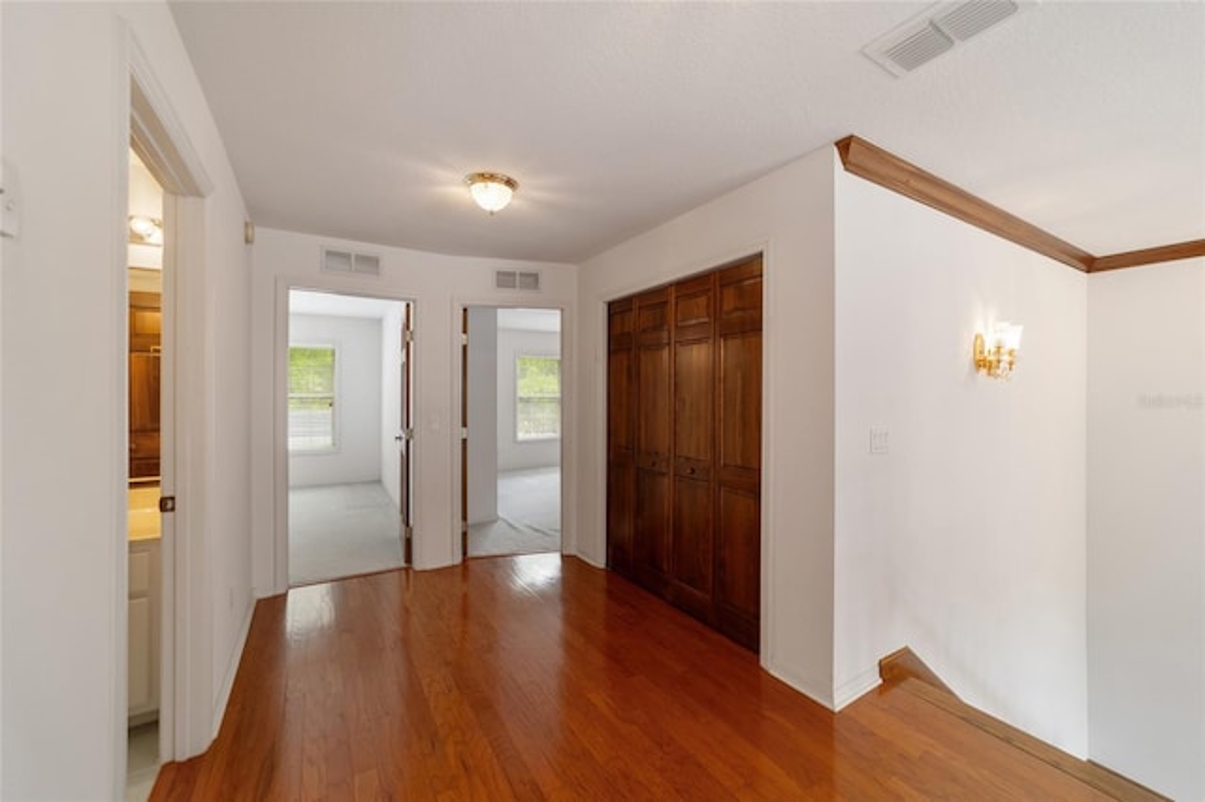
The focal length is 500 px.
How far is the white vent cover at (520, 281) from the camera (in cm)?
424.2
